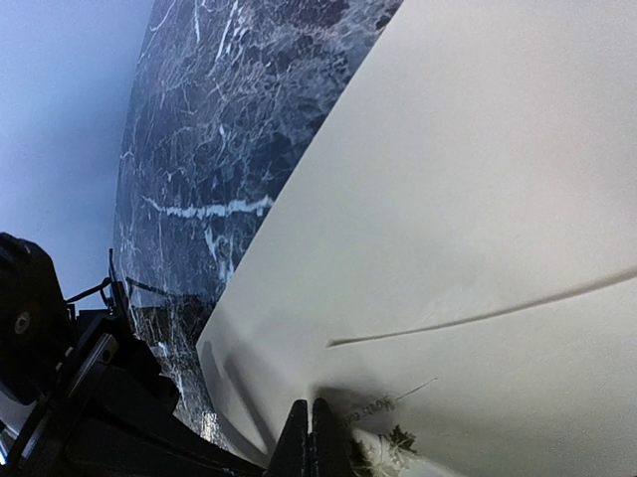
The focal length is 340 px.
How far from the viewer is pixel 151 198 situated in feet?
0.921

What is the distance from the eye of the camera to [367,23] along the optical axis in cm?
8.4

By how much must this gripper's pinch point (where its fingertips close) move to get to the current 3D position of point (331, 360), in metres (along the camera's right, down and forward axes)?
(0.006, -0.018, -0.001)

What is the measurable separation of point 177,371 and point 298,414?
173 mm

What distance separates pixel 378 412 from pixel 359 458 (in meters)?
0.019

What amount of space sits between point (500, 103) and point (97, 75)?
617 mm

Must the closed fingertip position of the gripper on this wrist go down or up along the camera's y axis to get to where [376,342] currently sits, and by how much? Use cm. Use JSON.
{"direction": "up", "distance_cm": 2.7}

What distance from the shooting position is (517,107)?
0.052 m

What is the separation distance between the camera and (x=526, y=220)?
54 mm

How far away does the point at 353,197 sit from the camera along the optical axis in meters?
0.087

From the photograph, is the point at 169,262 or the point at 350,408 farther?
the point at 169,262

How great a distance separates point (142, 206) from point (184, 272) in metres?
0.157

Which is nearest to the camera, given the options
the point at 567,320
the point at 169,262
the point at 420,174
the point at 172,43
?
the point at 567,320

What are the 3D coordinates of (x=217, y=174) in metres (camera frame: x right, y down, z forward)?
(-0.045, -0.032, 0.161)

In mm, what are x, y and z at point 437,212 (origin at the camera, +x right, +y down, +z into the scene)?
(27, -6, 68)

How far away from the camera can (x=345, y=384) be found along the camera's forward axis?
0.290 ft

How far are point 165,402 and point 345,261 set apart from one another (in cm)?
14.0

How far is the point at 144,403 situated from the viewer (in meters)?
0.112

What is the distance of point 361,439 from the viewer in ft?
0.271

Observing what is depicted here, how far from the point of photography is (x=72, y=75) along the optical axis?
1.419 feet

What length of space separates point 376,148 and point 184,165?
0.160m

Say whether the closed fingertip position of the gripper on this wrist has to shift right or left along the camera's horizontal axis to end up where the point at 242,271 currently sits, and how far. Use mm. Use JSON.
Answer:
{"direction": "left", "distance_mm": 27}

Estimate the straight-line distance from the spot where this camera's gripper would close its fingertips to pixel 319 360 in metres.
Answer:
0.017

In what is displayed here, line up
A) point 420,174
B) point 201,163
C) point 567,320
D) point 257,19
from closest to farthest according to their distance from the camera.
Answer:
point 567,320
point 420,174
point 257,19
point 201,163

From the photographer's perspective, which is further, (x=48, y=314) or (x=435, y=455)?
(x=48, y=314)

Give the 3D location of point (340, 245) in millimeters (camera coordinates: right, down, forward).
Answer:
(8, 2, 91)

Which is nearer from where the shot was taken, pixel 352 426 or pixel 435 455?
pixel 435 455
